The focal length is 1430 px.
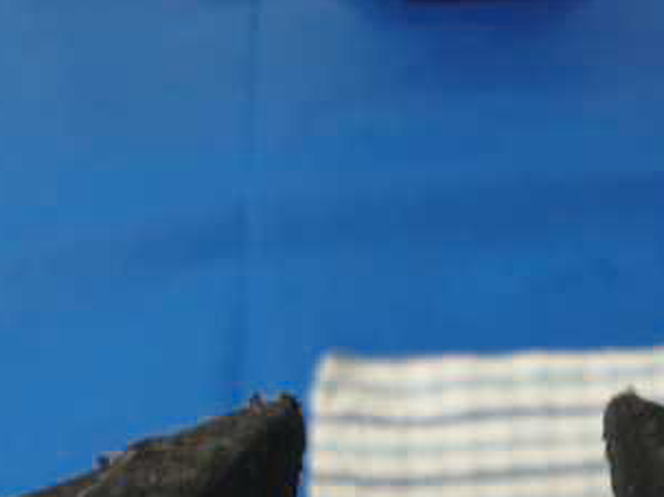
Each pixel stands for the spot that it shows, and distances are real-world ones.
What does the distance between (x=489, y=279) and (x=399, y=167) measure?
0.08 meters

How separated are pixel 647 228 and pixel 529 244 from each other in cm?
5.0

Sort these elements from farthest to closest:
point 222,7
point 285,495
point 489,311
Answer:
1. point 222,7
2. point 489,311
3. point 285,495

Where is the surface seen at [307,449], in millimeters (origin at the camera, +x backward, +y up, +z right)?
(-514, -73, -9)

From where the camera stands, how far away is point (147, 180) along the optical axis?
0.64 m

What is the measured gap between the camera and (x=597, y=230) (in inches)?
23.05

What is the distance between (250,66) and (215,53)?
21 millimetres

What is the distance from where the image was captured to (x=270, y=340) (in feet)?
1.84

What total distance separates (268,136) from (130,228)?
0.08m

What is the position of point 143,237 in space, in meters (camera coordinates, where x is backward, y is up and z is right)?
(-0.611, 0.004, -0.079)

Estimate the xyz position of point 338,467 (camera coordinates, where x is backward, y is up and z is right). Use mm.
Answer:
(-501, -77, 2)

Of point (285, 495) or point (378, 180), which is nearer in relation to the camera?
point (285, 495)

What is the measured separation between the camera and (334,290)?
0.58 m

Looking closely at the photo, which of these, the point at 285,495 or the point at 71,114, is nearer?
the point at 285,495

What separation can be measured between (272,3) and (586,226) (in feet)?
0.72

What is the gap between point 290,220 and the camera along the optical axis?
2.000ft

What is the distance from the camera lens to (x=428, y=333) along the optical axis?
0.56 metres

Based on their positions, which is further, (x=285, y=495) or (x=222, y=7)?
(x=222, y=7)

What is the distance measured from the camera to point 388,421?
0.52 m

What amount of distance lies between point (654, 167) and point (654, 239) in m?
0.04

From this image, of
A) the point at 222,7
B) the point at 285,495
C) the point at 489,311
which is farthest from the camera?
the point at 222,7

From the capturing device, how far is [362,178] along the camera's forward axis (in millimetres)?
624

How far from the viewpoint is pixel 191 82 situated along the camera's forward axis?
0.69m
